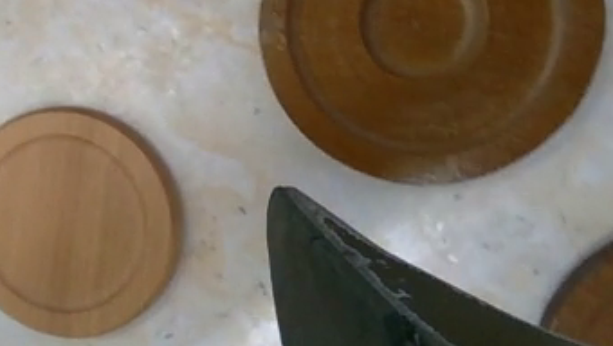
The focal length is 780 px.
<question>Find the depth of the pale coaster seen at 71,222.</question>
<answer>292 mm.</answer>
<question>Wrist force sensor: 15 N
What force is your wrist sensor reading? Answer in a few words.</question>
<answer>15 N</answer>
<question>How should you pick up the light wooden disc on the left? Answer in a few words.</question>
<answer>Grip it gently by its edges</answer>
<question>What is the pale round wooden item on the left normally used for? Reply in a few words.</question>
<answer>Resting a drink on</answer>
<question>Quick one: depth of the darker ringed coaster seen at 431,18?</question>
<answer>277 mm.</answer>
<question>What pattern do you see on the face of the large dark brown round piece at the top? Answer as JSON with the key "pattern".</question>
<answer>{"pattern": "concentric rings"}</answer>
